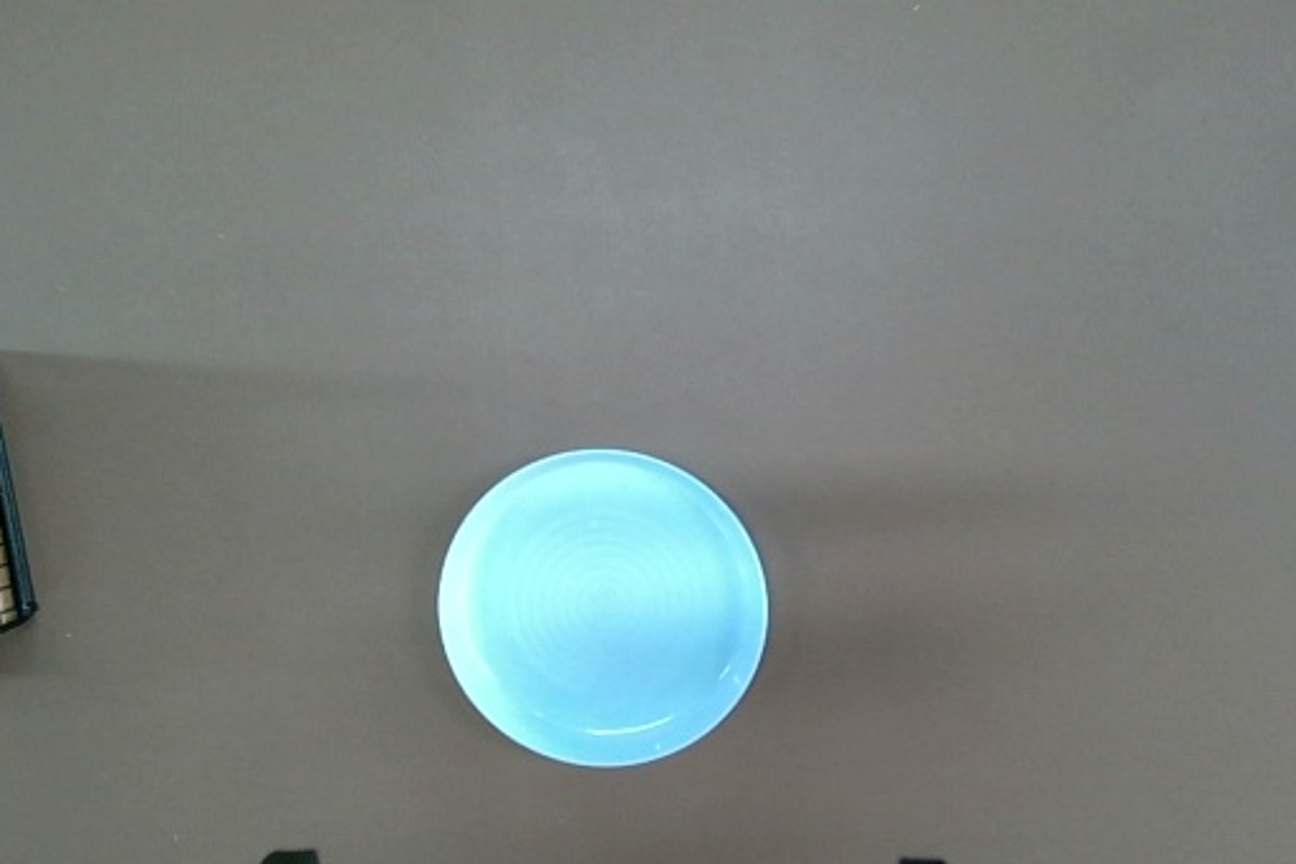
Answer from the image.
The pale blue plate @ (602, 610) is at a depth of 22.4 inches.
The real width of the pale blue plate @ (602, 610) is roughly 7.4 inches.
